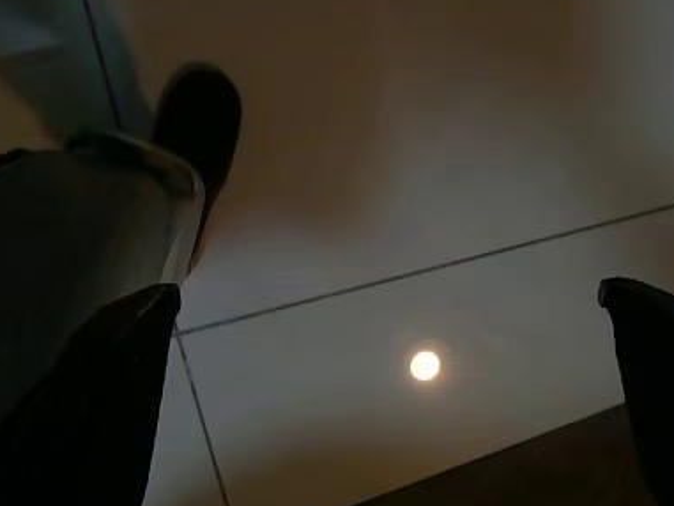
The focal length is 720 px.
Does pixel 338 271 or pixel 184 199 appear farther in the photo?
pixel 338 271

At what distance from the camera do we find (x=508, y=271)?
68.9 centimetres

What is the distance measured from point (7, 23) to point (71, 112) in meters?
0.085

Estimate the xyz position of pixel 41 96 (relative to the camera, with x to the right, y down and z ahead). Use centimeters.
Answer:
(-24.3, -13.0, 57.9)

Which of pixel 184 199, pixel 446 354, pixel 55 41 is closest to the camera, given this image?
pixel 184 199

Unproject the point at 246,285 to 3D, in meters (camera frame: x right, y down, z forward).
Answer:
(-0.081, 0.028, 0.651)

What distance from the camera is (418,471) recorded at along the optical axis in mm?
717

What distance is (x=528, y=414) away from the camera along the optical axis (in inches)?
28.53

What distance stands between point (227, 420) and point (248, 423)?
0.020 metres

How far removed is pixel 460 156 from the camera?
65.6 centimetres

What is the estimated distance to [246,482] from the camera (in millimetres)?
693

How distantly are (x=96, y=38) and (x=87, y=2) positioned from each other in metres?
0.029

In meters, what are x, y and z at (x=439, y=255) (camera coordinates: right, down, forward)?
(0.097, 0.001, 0.674)

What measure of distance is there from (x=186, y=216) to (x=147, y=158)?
2.9 centimetres

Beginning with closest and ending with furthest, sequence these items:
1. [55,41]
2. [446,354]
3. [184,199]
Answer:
[184,199] → [55,41] → [446,354]

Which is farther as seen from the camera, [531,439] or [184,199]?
[531,439]

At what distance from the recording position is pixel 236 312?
654 millimetres

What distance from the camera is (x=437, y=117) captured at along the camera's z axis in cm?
64.3

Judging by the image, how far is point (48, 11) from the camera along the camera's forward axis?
565 mm

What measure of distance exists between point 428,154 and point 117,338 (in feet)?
1.905

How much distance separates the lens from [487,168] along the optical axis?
66.3 centimetres
